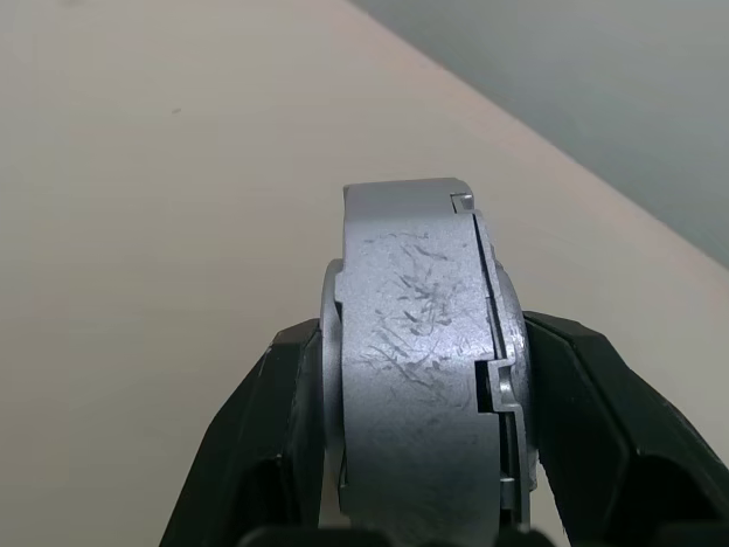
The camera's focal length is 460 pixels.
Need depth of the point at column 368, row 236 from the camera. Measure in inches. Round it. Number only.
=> 4
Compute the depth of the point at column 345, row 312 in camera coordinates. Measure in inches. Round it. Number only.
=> 3
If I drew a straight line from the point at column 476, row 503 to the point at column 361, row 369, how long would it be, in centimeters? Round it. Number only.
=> 3
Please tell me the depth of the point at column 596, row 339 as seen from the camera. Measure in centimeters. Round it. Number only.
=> 8
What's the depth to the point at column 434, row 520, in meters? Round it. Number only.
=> 0.08
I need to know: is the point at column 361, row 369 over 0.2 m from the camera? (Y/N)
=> N.
